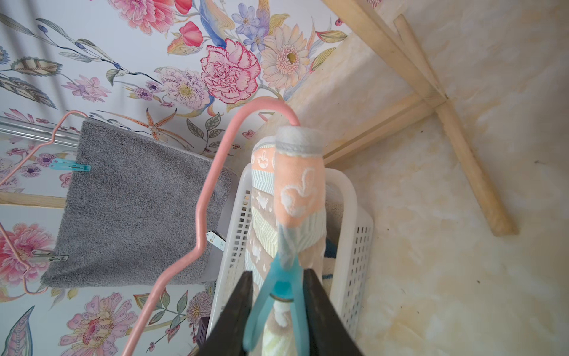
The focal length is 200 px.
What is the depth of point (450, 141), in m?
0.195
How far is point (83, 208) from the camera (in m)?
0.420
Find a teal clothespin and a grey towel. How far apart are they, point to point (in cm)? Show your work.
Teal clothespin: pixel (78, 167), depth ≈ 39.1 cm
Grey towel: pixel (127, 229), depth ≈ 47.6 cm
Offset in the image plane ≈ 14.0 cm
Depth offset = 47.6 − 39.1 = 8.5 cm
Distance = √(offset in the image plane² + depth offset²) = √(14.0² + 8.5²) = 16.4 cm
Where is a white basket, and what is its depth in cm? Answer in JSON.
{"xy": [354, 260], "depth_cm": 19.3}
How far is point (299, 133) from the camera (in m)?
0.105
